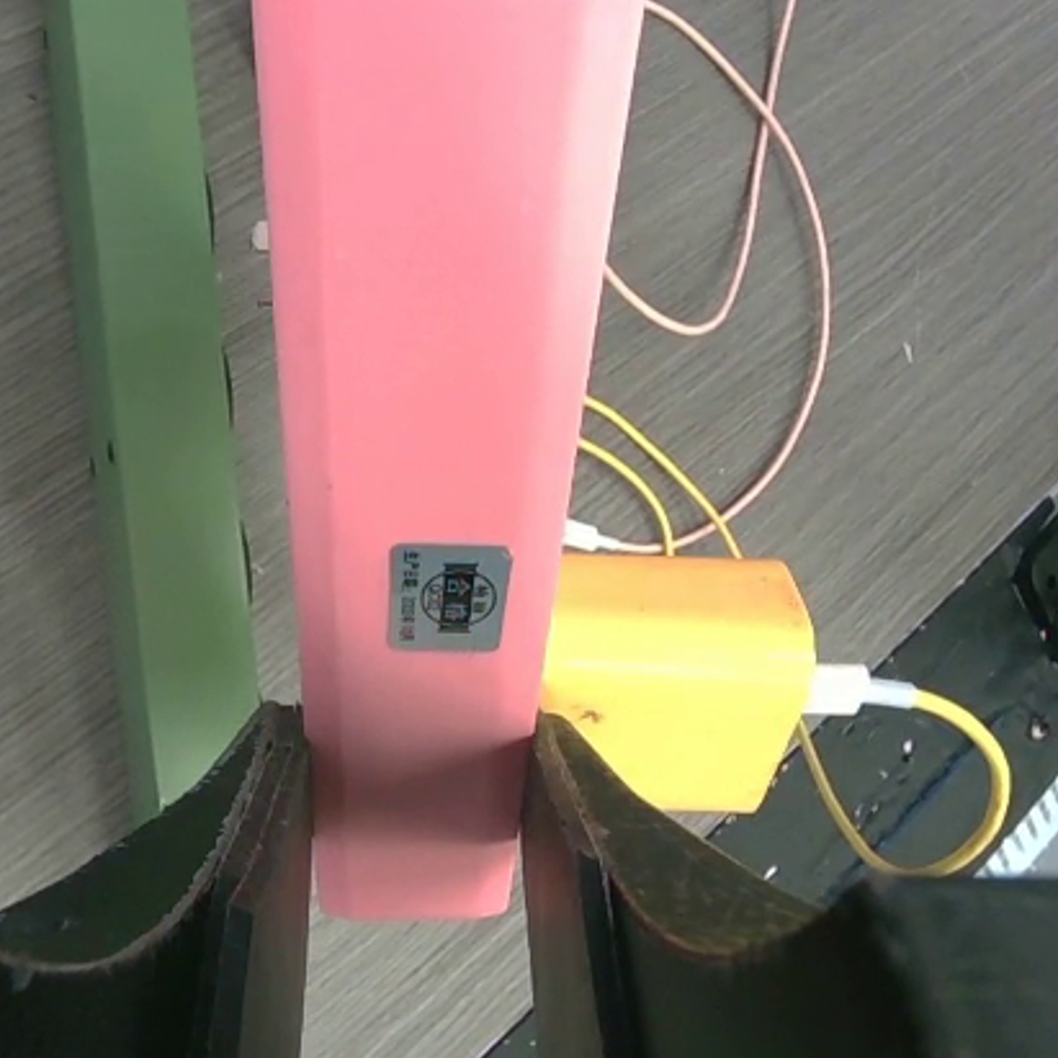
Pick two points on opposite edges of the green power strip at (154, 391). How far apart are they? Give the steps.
True span ≈ 3.2 cm
Edge pixels: (92, 399), (224, 384)
Span in pixels = √((224 − 92)² + (399 − 384)²) = 133 px
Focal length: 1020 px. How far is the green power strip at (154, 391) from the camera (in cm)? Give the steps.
Depth = focal length × true span ÷ span in pixels = 1020 × 3.2 ÷ 133 = 24.5 cm
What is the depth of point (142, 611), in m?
0.240
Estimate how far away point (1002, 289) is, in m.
0.435
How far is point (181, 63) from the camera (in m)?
0.242
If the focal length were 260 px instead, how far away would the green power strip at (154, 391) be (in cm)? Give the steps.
Depth = focal length × true span ÷ span in pixels = 260 × 3.2 ÷ 133 = 6.3 cm
